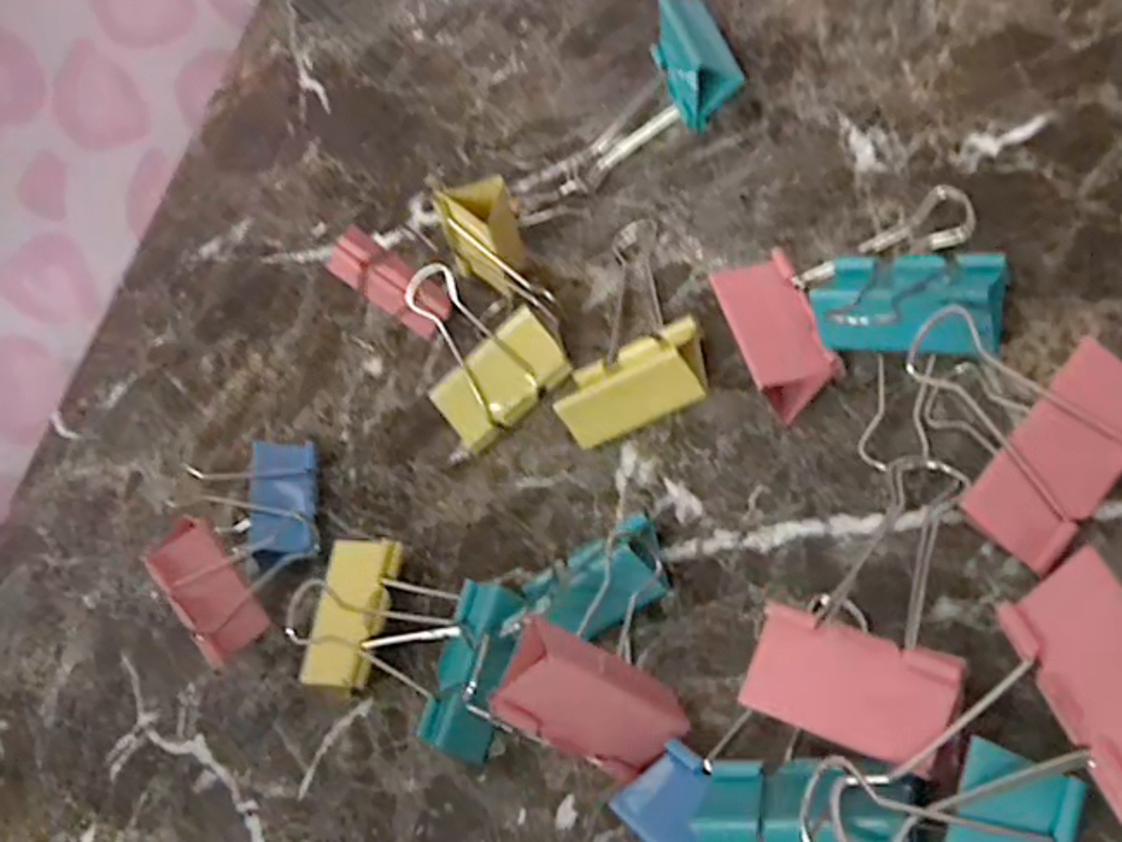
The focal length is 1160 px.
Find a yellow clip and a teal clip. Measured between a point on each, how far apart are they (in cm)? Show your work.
Yellow clip: pixel (648, 378), depth ≈ 38.1 cm
Teal clip: pixel (877, 301), depth ≈ 31.7 cm
Offset in the image plane ≈ 6.5 cm
Depth offset = 38.1 - 31.7 = 6.4 cm
Straight-line distance = √(offset in the image plane² + depth offset²) = √(6.5² + 6.4²) = 9.1 cm
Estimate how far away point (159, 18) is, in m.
0.77
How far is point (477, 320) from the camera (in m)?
0.47
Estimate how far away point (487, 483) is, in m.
0.43
